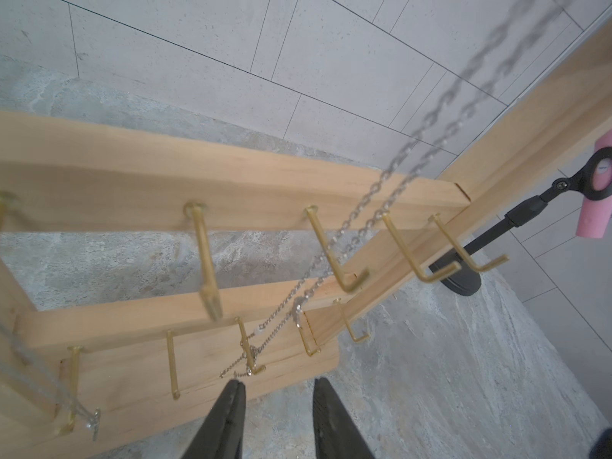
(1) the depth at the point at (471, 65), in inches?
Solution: About 20.3in
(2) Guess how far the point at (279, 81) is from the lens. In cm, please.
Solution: About 44.4cm
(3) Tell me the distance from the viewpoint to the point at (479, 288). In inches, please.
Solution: About 18.6in
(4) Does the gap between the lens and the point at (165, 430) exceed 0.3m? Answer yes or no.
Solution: No
